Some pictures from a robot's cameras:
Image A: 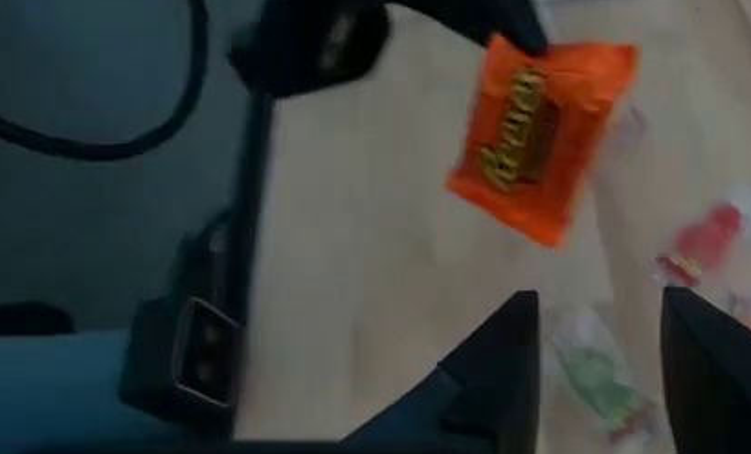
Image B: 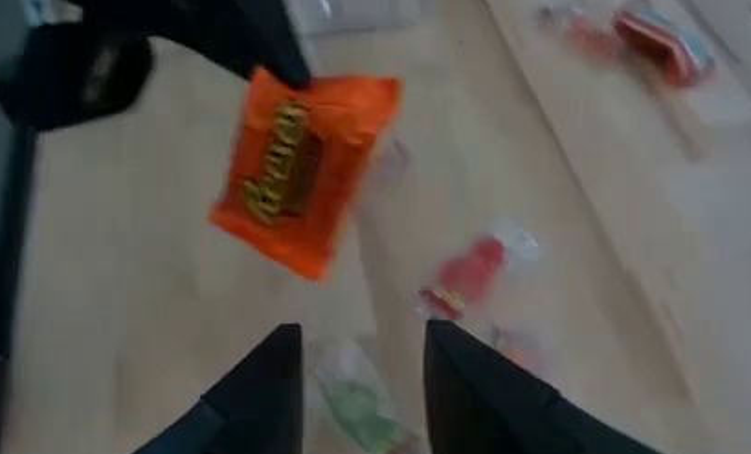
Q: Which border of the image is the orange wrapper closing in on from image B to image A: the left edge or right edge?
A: right edge
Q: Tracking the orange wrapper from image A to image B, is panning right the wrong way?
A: yes
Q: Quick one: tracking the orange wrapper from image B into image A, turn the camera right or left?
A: right
